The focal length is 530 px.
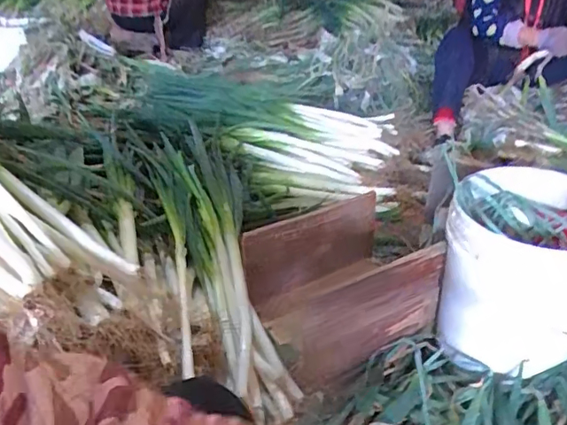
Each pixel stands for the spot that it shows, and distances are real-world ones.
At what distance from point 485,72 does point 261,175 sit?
104.1 centimetres

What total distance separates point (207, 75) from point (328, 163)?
1120 millimetres

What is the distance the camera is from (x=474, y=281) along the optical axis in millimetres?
949

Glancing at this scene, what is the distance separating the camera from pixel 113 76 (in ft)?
7.235

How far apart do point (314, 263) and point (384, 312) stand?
0.693 ft

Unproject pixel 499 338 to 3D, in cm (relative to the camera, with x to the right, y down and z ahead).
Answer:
(40.0, 23.4, 97.7)

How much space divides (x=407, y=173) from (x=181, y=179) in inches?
30.18

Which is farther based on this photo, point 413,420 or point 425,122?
point 425,122

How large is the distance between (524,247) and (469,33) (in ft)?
4.214

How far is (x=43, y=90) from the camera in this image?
2183 millimetres

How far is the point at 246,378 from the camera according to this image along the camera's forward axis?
98.0 centimetres

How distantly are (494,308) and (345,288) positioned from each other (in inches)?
10.76

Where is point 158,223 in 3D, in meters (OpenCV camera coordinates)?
(-0.263, 0.023, 1.122)

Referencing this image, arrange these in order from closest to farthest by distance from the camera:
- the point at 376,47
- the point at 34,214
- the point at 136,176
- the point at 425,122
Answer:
1. the point at 34,214
2. the point at 136,176
3. the point at 425,122
4. the point at 376,47

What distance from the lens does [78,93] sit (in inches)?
84.54

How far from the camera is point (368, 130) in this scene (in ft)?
5.998

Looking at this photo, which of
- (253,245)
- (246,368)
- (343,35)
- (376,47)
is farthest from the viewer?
(343,35)

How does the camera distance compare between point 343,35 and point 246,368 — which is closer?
point 246,368

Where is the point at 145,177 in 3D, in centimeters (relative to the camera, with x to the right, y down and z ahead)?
(-33.2, -8.4, 128.7)

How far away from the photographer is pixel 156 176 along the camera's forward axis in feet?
4.478

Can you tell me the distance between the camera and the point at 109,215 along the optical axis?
40.52 inches

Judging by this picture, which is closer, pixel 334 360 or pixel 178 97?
pixel 334 360

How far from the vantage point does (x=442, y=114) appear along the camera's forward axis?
1.975 m
